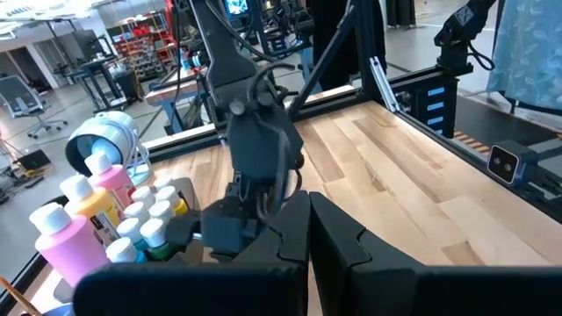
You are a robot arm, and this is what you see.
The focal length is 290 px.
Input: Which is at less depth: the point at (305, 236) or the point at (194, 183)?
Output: The point at (305, 236).
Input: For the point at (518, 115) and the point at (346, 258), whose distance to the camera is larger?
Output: The point at (518, 115).
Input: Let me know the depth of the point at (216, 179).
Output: 605 millimetres.
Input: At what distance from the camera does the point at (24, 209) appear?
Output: 2833 millimetres.
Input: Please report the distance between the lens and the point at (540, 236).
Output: 309 millimetres.
